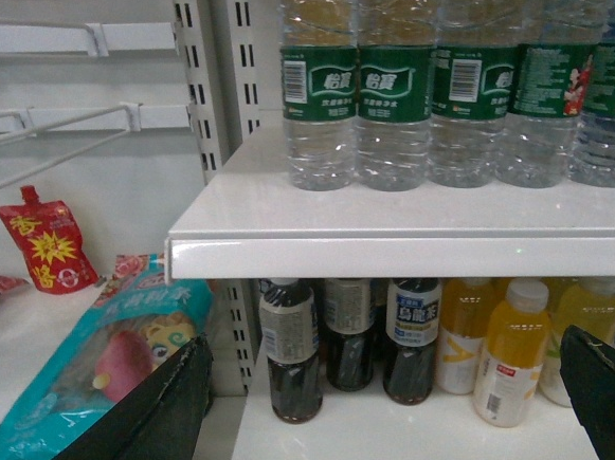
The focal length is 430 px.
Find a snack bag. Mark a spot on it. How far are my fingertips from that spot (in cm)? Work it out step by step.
Where the fingertips would meet: pixel (381, 354), depth ≈ 10.0 cm
Snack bag: pixel (44, 232), depth ≈ 63.4 cm
Forward = object depth - fingertip depth = 63.4 - 10.0 = 53.4 cm
Right of the fingertips ≈ -45.9 cm
Down from the fingertips ≈ -6.4 cm
Distance = √(forward² + right² + down²) = √(53.4² + (-45.9)² + (-6.4)²) = 70.7 cm
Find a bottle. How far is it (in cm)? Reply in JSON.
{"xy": [318, 23], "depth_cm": 31.6}
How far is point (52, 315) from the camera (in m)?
0.629
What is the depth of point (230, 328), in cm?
80.4
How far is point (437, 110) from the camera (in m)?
0.359
